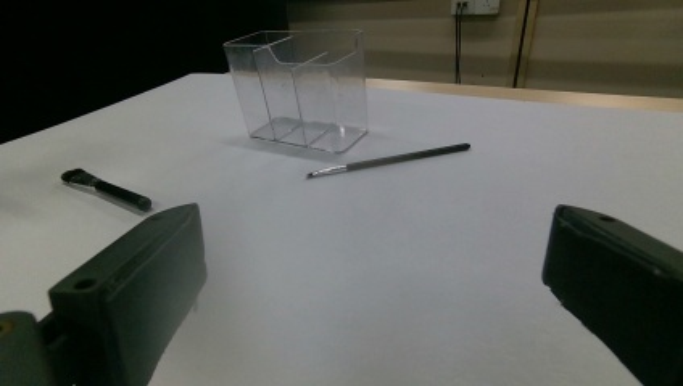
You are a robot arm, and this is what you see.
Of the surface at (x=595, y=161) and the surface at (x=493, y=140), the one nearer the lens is the surface at (x=595, y=161).
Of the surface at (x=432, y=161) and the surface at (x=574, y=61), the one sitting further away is the surface at (x=574, y=61).
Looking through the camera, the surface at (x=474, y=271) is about 20.1 cm away.
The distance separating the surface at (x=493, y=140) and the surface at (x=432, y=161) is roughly 6.8 cm.
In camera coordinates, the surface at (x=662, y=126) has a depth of 30.7 cm.
